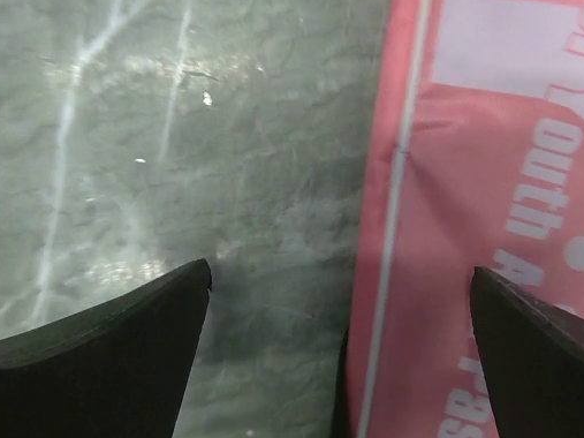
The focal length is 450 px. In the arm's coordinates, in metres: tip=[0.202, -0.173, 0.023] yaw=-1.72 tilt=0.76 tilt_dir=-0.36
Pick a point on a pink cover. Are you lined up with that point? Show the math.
Pink cover: pixel (548, 143)
Going straight down, the gripper lands at: (332, 264)
Gap right in the image ≈ 0.063 m
Gap up in the image ≈ 0.043 m
Image right, in the arm's axes = (cos(yaw), sin(yaw)) = (cos(-1.72), sin(-1.72)) = (-0.149, -0.989)
Image up, in the arm's axes = (-sin(yaw), cos(yaw)) = (0.989, -0.149)
Move = gap right × image right + gap up × image up = 0.063 × (-0.149, -0.989) + 0.043 × (0.989, -0.149) = (0.033, -0.069) m
New position = tip + move = (0.202, -0.173) + (0.033, -0.069) = (0.235, -0.242) m
Distance to move = √(0.033² + (-0.069)²) = 0.076 m
Lined up (within 0.02 m)? 0.076 ≥ 0.02, so no
